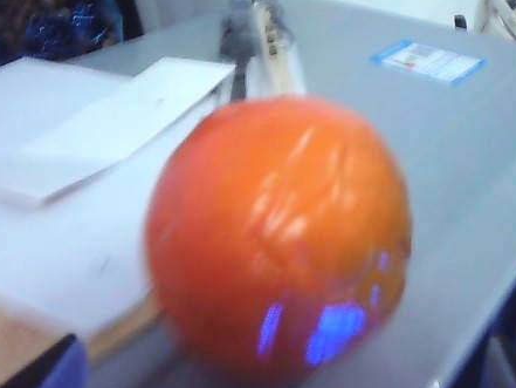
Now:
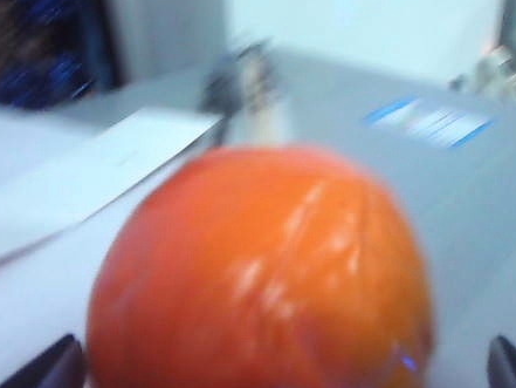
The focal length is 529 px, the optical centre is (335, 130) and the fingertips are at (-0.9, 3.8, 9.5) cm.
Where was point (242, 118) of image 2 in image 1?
[258, 63]
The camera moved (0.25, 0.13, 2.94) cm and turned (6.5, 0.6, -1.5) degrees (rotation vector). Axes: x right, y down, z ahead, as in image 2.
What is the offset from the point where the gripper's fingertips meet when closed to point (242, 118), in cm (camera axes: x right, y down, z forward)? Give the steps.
In image 1: (258, 63)
Lens distortion: small
Without the rotation = (258, 63) rotated by (-6.5, -0.6, 1.5) degrees = (254, 121)
Parallax in x = 254 - 242 = 12 px
Pixels from centre = 254 - 335 = -81 px
Depth = (focal length * move right - pixels from centre * move ahead) / parallax = (529 * 0.25 - (-81) * 2.94) / 12 = (132.25 - (-238.14)) / 12 = 370.39 / 12 = 30.9 cm
Right of the camera = (x - centre x) * depth / focal length = (242 - 335) * 30.9 / 529 = -5.4 cm
Down from the camera = (y - centre y) * depth / focal length = (118 - 130) * 30.9 / 529 = -0.7 cm
From the fingertips = (right, down, depth) - fingertips = (-5.4, -0.7, 30.9) - (-0.9, 3.8, 9.5) = (-4.5, -4.5, 21.4) cm
Between the fingers? no
